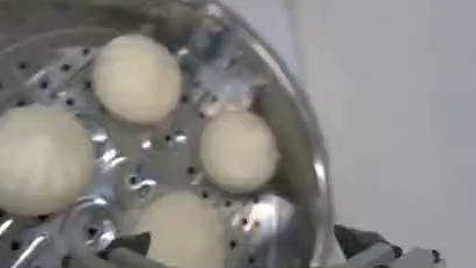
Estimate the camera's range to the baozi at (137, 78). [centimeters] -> 30.2 centimeters
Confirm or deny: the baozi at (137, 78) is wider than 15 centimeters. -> no
